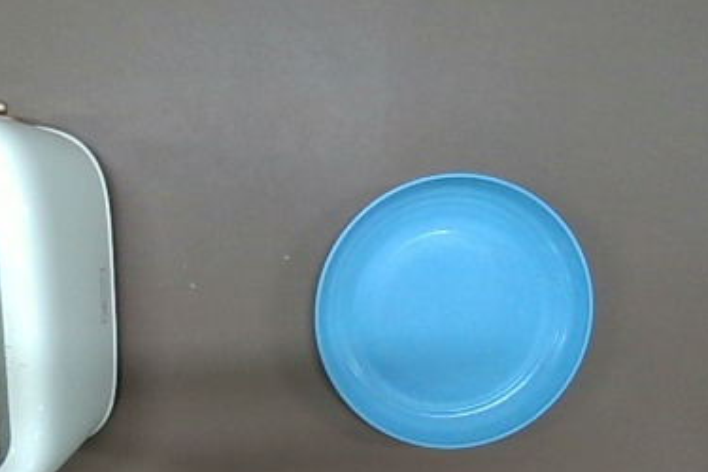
The span of the blue plate from edge to edge is 197 millimeters.
The distance between the lens and the blue plate is 536 millimeters.
